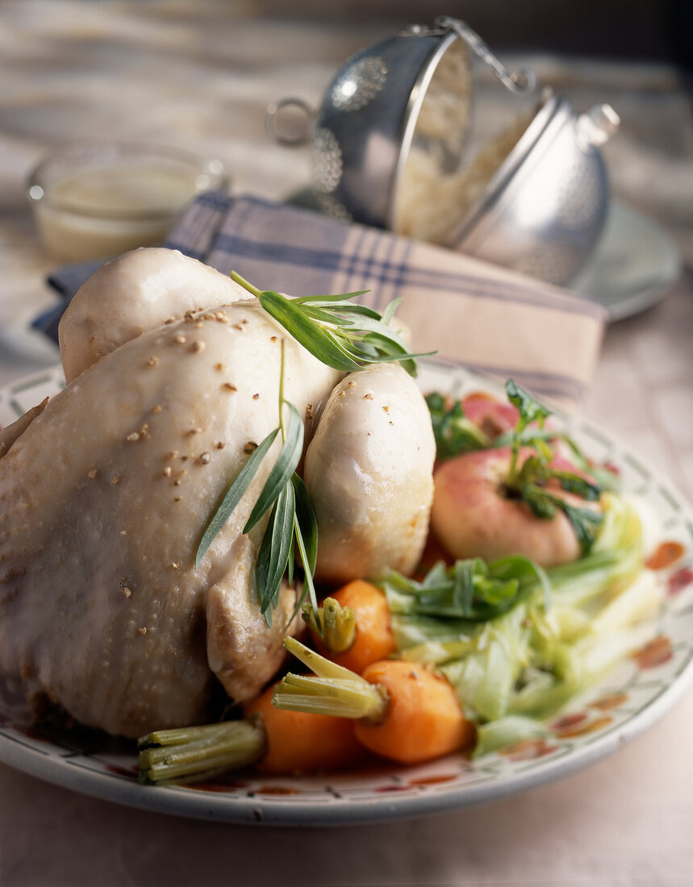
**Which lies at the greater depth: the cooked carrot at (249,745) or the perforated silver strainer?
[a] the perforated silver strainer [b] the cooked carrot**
[a] the perforated silver strainer

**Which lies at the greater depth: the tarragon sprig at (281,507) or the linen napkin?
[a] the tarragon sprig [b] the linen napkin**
[b] the linen napkin

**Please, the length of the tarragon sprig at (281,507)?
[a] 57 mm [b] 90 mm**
[b] 90 mm

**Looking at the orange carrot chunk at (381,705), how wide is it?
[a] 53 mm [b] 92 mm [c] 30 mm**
[c] 30 mm

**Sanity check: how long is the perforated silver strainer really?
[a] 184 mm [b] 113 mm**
[a] 184 mm

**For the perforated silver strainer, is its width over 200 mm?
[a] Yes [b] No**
[b] No

